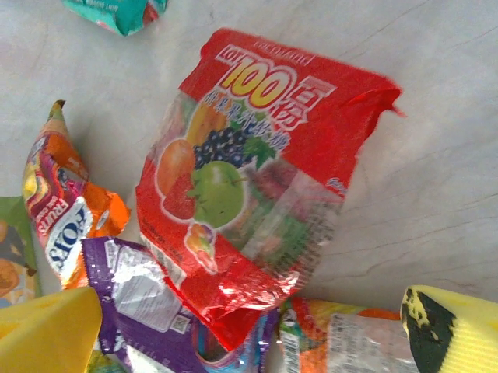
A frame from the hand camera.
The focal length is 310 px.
Depth-wise, along the approach, the teal packet at (x=123, y=17) lies in front of the fingers by 20.9cm.
Looking down the gripper's axis, the fingertips are behind the purple packet at (x=145, y=322) by 9.8cm.
In the plane at right angles to the fingers, the tool must move to align with the teal packet at (x=123, y=17) by 10.0cm to the left and 8.8cm up.
In this camera frame, the fingers aim at the purple packet at (x=145, y=322) once they move down.
The orange packet at (x=70, y=210) appears at a camera distance of 28.2cm.
Aligning the TCP with the orange packet at (x=70, y=210) requires a shift to the left.
